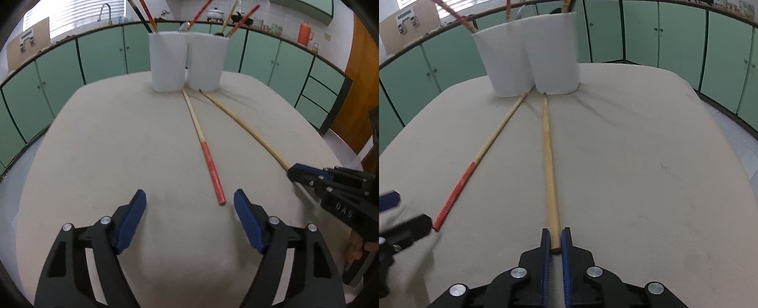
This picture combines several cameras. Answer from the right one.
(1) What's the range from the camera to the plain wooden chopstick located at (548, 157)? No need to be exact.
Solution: Roughly 176 mm from the viewpoint.
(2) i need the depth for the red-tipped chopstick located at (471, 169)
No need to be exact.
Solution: 178 mm from the camera.
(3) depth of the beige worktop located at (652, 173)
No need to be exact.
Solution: The beige worktop located at (652, 173) sits about 152 mm away.
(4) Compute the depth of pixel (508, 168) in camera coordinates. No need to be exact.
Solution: The depth is 177 mm.
